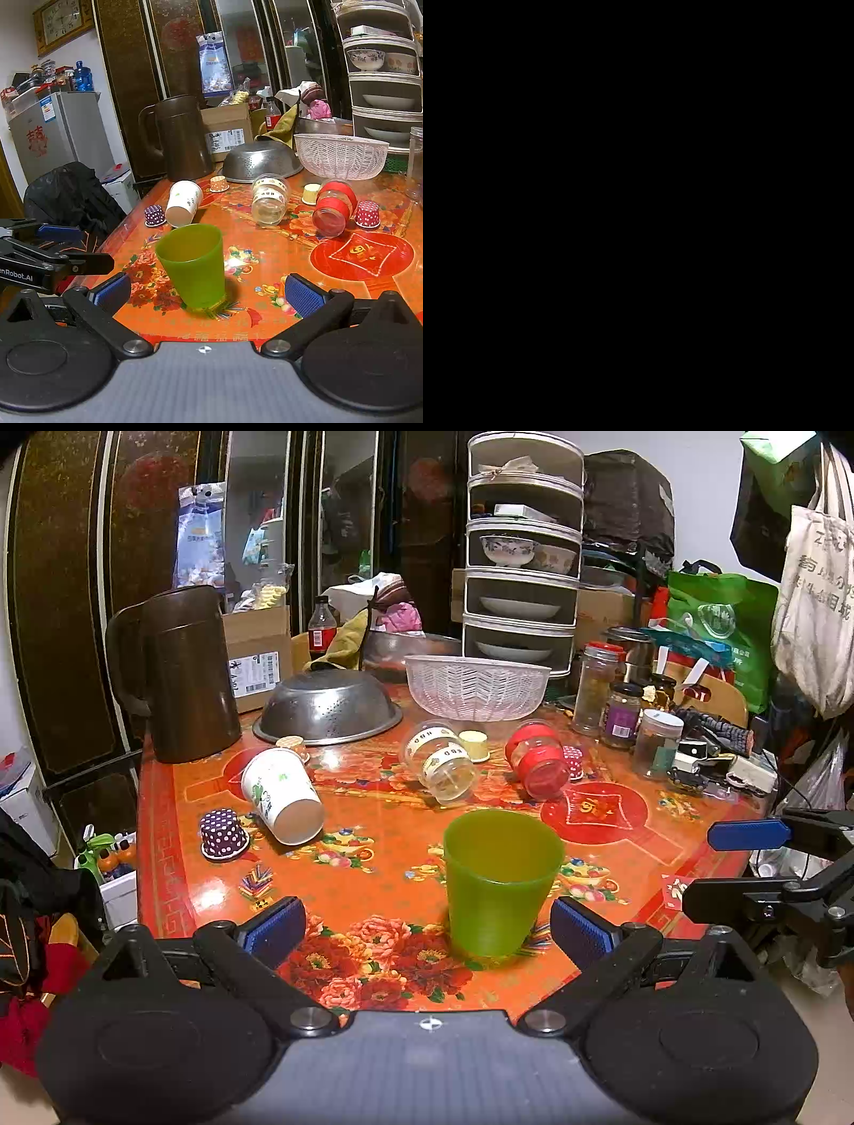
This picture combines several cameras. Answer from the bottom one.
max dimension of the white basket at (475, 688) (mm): 216
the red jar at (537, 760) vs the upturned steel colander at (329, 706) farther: upturned steel colander
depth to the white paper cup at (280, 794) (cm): 33.9
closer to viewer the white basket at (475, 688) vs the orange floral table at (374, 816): orange floral table
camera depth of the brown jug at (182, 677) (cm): 47.5
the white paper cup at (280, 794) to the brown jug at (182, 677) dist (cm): 31.8
